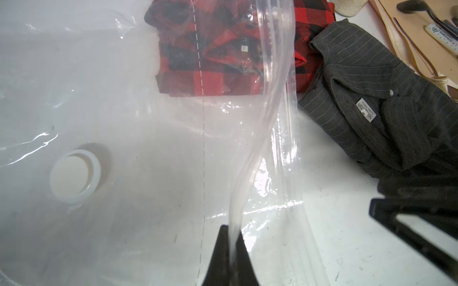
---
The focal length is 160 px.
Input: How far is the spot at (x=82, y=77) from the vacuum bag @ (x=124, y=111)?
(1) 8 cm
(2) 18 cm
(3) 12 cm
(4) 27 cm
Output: 1
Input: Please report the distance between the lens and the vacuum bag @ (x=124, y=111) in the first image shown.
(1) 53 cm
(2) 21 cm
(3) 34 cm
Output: 2
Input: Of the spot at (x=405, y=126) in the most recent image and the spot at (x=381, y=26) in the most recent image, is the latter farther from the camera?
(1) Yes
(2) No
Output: 1
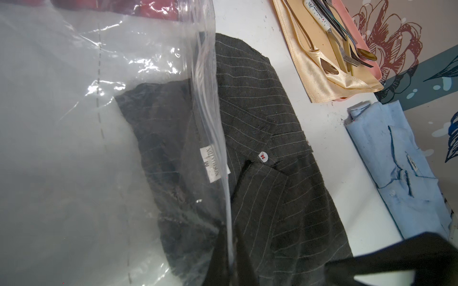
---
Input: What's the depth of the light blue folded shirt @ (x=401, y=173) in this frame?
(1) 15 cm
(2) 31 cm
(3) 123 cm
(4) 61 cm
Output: 2
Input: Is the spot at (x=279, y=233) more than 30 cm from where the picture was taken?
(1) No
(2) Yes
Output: 1
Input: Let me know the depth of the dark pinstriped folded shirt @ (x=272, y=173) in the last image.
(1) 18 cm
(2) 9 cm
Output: 1
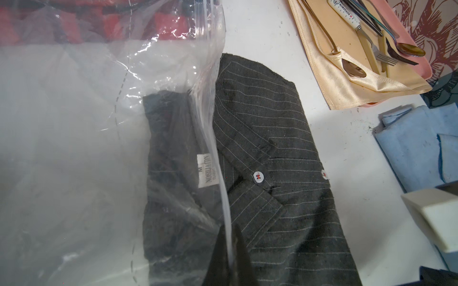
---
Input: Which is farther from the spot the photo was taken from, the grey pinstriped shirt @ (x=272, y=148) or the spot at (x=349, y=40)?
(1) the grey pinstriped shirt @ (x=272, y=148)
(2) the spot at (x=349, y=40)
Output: 2
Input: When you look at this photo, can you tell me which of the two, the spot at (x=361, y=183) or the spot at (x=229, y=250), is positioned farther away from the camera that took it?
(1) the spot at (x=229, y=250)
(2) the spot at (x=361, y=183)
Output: 2
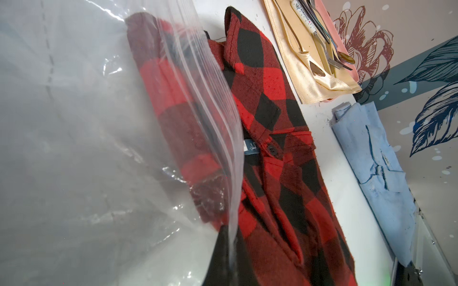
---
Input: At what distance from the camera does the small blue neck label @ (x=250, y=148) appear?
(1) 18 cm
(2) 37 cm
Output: 1
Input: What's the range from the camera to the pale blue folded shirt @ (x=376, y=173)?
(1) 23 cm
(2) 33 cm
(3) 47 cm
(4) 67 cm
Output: 2
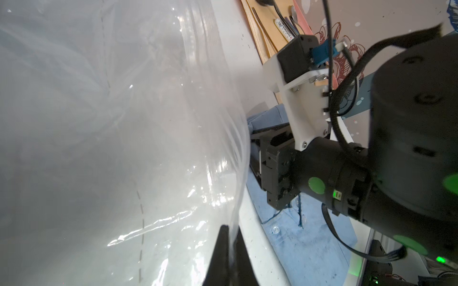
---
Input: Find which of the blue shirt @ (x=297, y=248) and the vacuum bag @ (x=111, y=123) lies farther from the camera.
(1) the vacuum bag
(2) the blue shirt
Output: 2
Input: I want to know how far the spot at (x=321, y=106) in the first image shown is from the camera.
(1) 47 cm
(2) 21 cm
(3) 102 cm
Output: 2
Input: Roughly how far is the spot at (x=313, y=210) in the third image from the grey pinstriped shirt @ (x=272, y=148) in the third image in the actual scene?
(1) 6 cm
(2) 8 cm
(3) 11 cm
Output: 2
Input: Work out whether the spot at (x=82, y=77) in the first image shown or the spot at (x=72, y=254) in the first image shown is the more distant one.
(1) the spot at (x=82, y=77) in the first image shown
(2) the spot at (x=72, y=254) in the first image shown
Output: 1
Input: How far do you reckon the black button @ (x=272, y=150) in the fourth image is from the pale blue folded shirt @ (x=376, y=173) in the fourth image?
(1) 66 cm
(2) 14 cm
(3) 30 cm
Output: 3
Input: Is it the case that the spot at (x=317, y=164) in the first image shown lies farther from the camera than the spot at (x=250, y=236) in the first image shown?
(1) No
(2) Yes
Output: 2
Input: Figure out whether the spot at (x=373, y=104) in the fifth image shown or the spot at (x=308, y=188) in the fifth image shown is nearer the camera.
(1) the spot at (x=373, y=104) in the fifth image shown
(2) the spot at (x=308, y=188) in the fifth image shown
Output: 1
